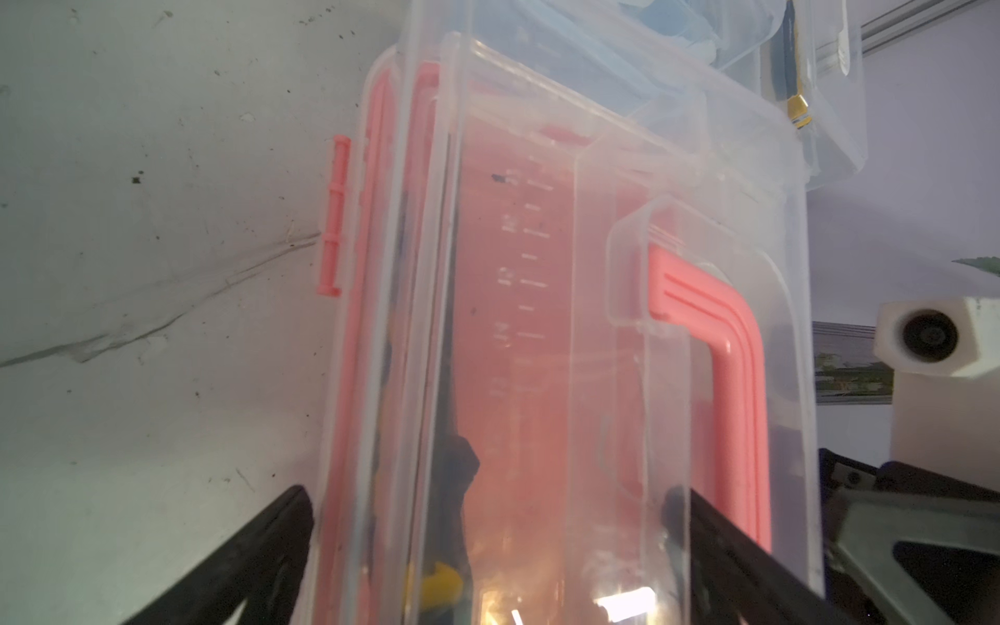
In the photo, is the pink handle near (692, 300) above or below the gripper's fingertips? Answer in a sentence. In the photo, the pink handle near (692, 300) is above the gripper's fingertips.
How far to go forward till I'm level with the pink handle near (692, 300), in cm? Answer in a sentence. Only counting the approach direction, the pink handle near (692, 300) is forward of the fingertip plane by 2.6cm.
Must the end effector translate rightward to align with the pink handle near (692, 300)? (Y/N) Y
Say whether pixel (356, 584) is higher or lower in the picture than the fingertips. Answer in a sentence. In the picture, pixel (356, 584) appears lower than the fingertips.
